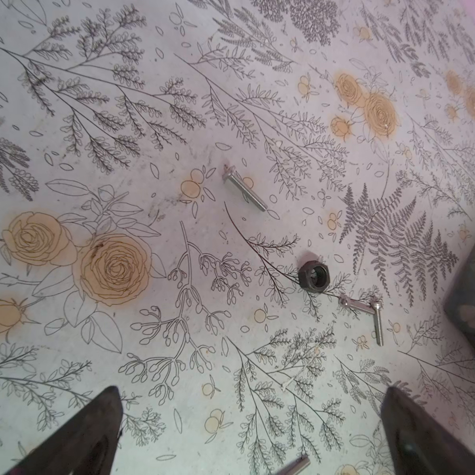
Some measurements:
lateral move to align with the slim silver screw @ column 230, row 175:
1.7cm left
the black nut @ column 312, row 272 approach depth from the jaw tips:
11.1cm
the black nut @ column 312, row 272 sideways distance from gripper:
4.4cm right
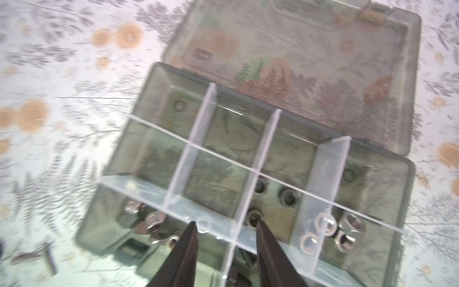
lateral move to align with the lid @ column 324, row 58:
13.9cm right
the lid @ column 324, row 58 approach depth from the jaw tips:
19.6cm
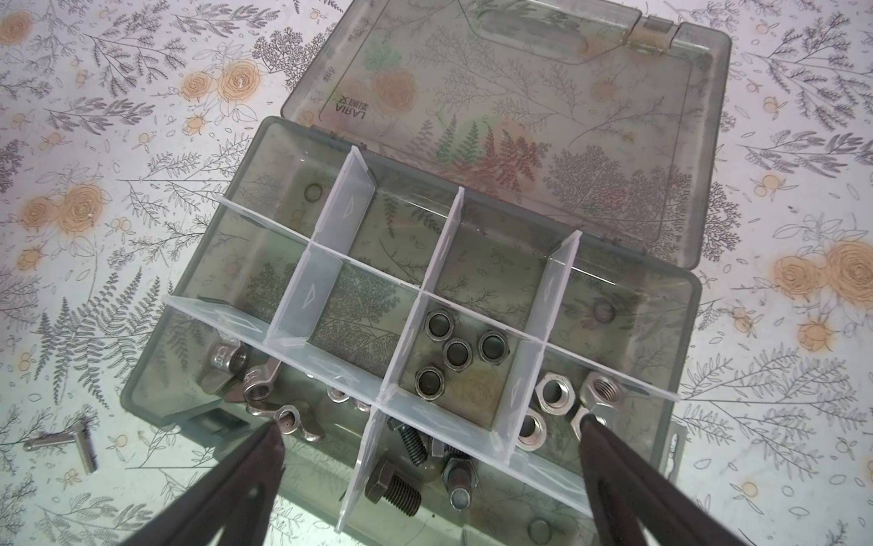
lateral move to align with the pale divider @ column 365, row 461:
3.9cm left
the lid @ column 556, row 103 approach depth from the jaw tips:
22.5cm
